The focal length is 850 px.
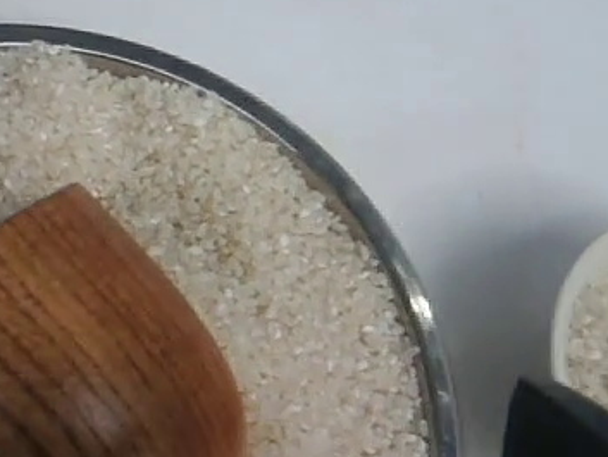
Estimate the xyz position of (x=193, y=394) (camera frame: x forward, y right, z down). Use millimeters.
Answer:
(173, -23, 34)

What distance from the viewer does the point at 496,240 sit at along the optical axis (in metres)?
0.324

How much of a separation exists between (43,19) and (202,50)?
2.36 inches

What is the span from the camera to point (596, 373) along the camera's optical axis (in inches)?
10.31

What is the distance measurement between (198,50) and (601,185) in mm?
166

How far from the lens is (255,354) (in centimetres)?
23.3

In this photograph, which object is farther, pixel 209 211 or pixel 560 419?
pixel 209 211

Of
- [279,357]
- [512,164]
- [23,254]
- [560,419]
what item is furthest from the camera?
[512,164]

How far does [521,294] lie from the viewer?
1.039ft

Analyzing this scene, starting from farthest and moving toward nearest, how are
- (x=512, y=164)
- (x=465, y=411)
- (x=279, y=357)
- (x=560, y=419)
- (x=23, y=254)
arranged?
(x=512, y=164)
(x=465, y=411)
(x=279, y=357)
(x=23, y=254)
(x=560, y=419)

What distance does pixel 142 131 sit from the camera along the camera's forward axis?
10.59 inches

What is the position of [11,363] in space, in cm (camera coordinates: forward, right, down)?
(15.4, -5.5, 2.5)

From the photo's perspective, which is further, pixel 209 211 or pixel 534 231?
pixel 534 231

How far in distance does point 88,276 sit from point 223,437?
0.045 meters

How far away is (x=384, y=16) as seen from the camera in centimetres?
35.8

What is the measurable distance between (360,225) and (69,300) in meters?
0.128

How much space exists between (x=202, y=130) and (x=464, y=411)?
12.7 centimetres

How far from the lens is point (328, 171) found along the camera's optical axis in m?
0.277

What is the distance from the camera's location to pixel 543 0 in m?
0.389

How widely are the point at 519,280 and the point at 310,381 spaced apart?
11.3cm

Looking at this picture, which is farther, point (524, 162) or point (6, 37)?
point (524, 162)

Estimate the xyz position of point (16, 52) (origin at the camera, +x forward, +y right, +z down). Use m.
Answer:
(0.259, -0.089, -0.055)

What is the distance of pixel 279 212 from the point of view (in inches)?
10.49
